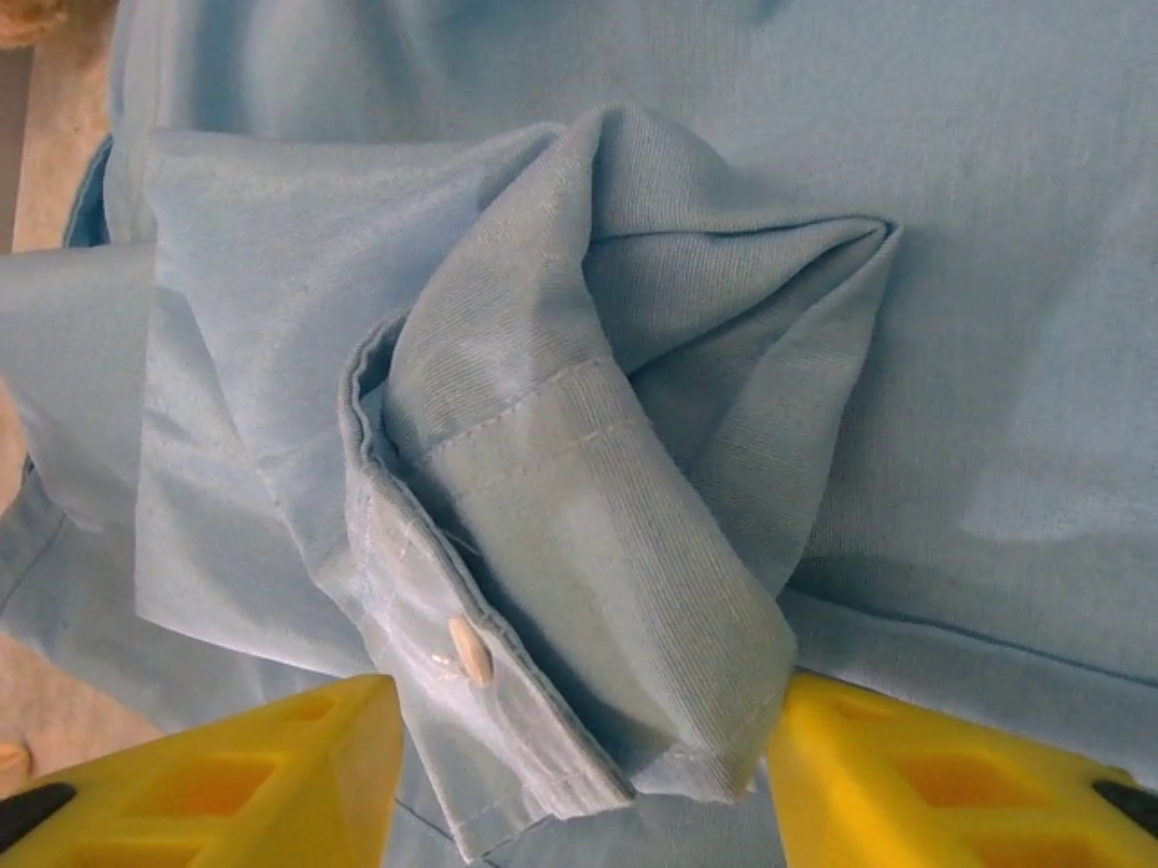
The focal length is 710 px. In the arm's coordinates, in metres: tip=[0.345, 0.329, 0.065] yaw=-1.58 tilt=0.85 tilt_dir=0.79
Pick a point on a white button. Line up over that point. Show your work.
White button: pixel (476, 660)
Going straight down, the gripper lands at: (584, 710)
Error right in the picture ≈ -0.008 m
Error up in the picture ≈ 0.007 m
Picture right, in the arm's axes = (cos(yaw), sin(yaw)) = (cos(-1.58), sin(-1.58)) = (-0.009, -1.000)
Picture up, in the arm's axes = (-sin(yaw), cos(yaw)) = (1.000, -0.009)
Move = error right × picture right + error up × picture up = -0.008 × (-0.009, -1.000) + 0.007 × (1.000, -0.009) = (0.007, 0.008) m
Target = tip + move = (0.345, 0.329) + (0.007, 0.008) = (0.352, 0.337) m
Distance to move = √(0.007² + 0.008²) = 0.011 m
Already lined up (within 0.02 m)? 0.011 < 0.02, so yes
